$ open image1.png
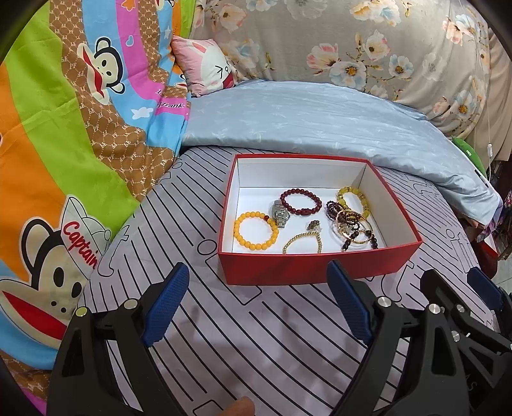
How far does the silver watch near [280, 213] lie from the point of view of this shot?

Seen from the camera, the silver watch near [280, 213] lies at a depth of 27.5 centimeters.

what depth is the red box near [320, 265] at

The camera is separated from the red box near [320, 265] by 17.8 centimeters.

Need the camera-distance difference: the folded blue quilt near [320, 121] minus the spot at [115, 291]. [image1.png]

The range offset of the folded blue quilt near [320, 121] beyond the spot at [115, 291] is 32.3 centimeters.

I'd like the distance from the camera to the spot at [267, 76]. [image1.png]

The camera sees the spot at [267, 76] at a depth of 97.3 centimeters.

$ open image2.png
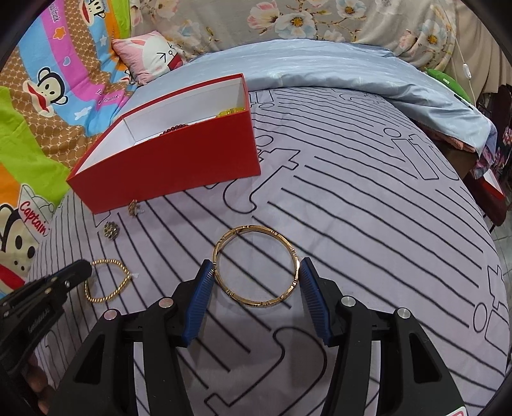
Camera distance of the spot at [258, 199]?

In camera coordinates, the spot at [258, 199] has a depth of 17.0 centimeters.

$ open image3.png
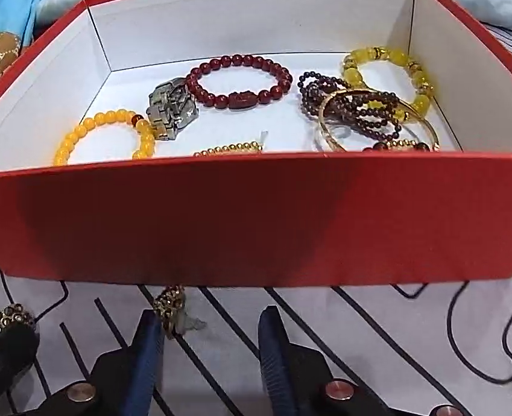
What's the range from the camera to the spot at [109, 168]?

Along the camera's viewing axis, the spot at [109, 168] is 8.8 centimeters out.

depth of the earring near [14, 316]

The earring near [14, 316] appears at a camera distance of 12.4 centimeters.

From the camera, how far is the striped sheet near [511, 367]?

The striped sheet near [511, 367] appears at a camera distance of 10.6 centimeters.

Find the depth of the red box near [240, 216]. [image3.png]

From where the picture was taken, the red box near [240, 216] is about 10.2 centimeters away.

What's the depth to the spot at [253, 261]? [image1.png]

The spot at [253, 261] lies at roughly 17.1 centimeters from the camera.

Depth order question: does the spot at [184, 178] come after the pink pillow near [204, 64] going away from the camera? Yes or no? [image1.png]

no

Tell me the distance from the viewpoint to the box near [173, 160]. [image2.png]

In camera coordinates, the box near [173, 160] has a depth of 16.0 centimeters.

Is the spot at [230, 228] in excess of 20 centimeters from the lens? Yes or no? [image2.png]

no

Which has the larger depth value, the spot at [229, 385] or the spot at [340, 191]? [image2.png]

Between the spot at [229, 385] and the spot at [340, 191], the greater distance from the camera belongs to the spot at [340, 191].

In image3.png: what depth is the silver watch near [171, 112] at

Measured from the camera, the silver watch near [171, 112] is 19.5 centimeters away.

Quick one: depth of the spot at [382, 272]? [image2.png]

In camera coordinates, the spot at [382, 272] has a depth of 11.1 centimeters.

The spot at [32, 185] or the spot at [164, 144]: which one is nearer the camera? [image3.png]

Checking the spot at [32, 185] against the spot at [164, 144], the one with less depth is the spot at [32, 185].

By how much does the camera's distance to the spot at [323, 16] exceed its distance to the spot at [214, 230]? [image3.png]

Subtracting the depth of the spot at [214, 230] from that of the spot at [323, 16] gives 11.7 centimeters.

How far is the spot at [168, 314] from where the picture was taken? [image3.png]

Measured from the camera, the spot at [168, 314] is 12.5 centimeters away.

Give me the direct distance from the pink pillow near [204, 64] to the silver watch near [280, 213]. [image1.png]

As the crow flies, the pink pillow near [204, 64] to the silver watch near [280, 213] is 85.7 centimeters.

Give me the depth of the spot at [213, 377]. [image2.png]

The spot at [213, 377] is at a depth of 8.9 centimeters.

